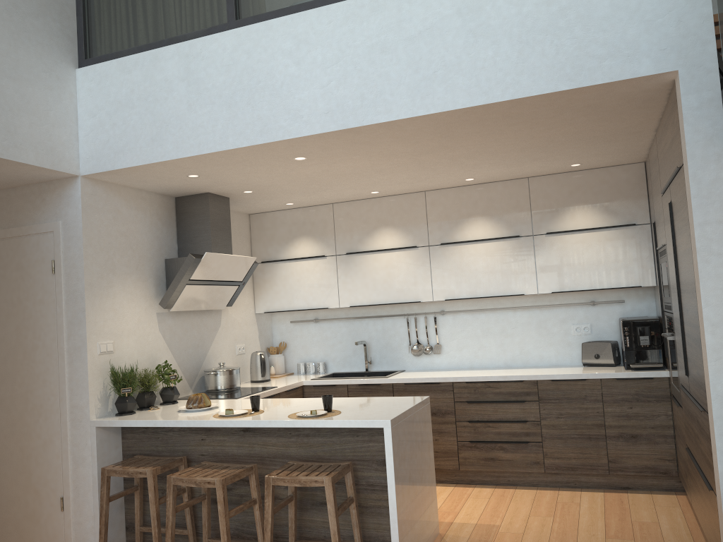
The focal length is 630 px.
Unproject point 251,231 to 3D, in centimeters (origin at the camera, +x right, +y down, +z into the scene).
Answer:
(-105, -38, 594)

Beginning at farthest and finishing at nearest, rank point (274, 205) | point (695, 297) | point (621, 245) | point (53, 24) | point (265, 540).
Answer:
point (274, 205) → point (621, 245) → point (53, 24) → point (265, 540) → point (695, 297)

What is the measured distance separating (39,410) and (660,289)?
4277 millimetres

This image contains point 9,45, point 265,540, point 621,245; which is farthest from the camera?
point 621,245

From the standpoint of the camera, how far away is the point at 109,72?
13.0ft

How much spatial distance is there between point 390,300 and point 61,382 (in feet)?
8.65

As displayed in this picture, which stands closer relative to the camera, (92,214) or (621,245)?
(92,214)

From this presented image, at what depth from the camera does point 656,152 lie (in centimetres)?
393

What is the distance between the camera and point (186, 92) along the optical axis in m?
3.74

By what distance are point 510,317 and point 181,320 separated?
2721mm

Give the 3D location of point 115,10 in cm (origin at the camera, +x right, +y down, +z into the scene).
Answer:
(-158, -167, 401)

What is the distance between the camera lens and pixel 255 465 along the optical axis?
3508 millimetres

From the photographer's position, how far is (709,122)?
2754 mm

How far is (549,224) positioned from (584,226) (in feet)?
0.87

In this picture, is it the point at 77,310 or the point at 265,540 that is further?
the point at 77,310

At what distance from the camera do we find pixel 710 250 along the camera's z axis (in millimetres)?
2734

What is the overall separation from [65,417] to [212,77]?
7.60 ft

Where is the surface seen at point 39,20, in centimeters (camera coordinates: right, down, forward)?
(-196, -153, 381)

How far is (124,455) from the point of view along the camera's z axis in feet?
13.4

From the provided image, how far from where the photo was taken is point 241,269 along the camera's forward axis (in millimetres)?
5105

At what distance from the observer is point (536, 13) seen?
303 centimetres

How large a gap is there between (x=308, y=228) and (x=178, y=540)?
284 cm
